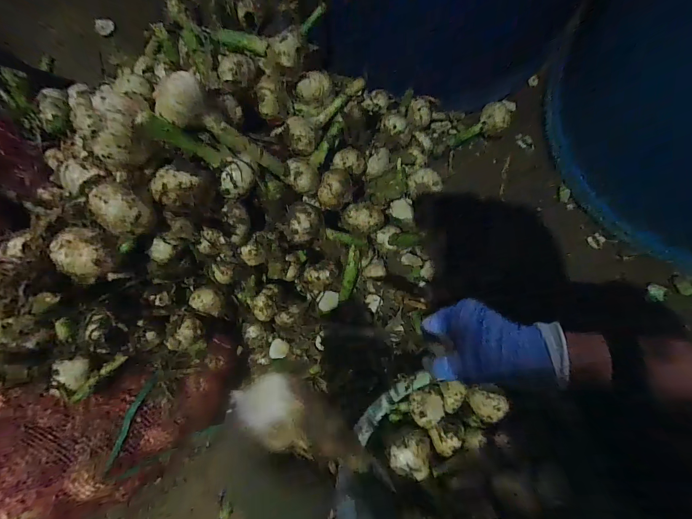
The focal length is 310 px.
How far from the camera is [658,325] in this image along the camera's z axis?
1.709 ft

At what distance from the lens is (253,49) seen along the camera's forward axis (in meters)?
0.416

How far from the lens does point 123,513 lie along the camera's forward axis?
52.1cm

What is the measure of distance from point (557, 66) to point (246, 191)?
0.614 meters

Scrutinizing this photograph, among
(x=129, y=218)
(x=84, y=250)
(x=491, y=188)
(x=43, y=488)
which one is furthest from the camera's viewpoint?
(x=491, y=188)

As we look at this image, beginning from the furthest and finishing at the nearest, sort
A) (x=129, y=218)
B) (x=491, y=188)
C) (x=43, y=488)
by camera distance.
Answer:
(x=491, y=188), (x=43, y=488), (x=129, y=218)

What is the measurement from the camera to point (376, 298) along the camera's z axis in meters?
0.538

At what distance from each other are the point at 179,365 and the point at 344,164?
1.200 feet

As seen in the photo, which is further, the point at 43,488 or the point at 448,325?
the point at 43,488

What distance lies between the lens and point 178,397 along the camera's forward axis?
0.420 m

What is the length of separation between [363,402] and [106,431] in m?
0.340

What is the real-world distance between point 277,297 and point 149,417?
226mm

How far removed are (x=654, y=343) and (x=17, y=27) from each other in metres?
2.052

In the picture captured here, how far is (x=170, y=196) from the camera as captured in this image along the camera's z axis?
0.991 ft

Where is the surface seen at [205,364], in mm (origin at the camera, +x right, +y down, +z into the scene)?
(-198, 147, 436)

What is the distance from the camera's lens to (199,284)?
46.0 cm

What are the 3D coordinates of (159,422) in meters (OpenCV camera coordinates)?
(-0.253, 0.221, 0.419)

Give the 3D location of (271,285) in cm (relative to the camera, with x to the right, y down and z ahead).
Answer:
(-11.6, 4.1, 48.1)

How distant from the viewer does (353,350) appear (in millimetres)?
513

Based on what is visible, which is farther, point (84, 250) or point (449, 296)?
point (449, 296)

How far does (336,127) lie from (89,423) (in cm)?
48.1

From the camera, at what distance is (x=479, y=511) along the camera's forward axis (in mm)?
379

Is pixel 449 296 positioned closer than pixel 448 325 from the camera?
No
